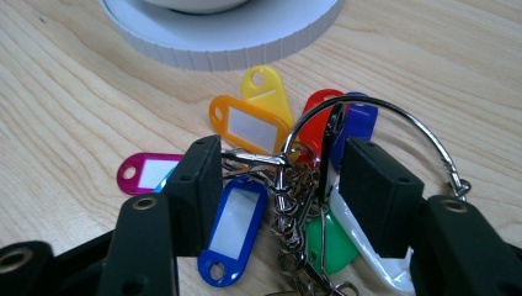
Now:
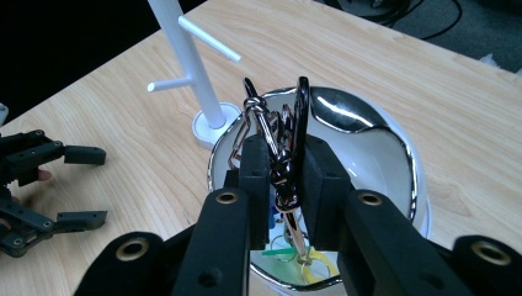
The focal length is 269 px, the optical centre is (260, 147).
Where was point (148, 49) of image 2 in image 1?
out of view
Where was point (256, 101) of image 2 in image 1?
moved
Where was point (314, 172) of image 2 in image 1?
on the gripper
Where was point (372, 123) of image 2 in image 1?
moved
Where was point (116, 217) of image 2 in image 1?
out of view
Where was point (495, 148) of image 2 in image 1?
out of view
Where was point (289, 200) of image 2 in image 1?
moved
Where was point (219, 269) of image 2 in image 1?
on the gripper
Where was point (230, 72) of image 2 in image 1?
out of view
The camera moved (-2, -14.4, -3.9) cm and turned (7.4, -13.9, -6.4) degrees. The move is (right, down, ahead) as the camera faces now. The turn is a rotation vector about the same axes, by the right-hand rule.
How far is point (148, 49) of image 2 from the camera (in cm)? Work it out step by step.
In image 1: out of view, so can't triangulate
Depth by eye ≈ 43.8 cm
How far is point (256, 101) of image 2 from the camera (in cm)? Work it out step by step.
In image 1: it moved, so can't triangulate
Depth by eye ≈ 12.7 cm
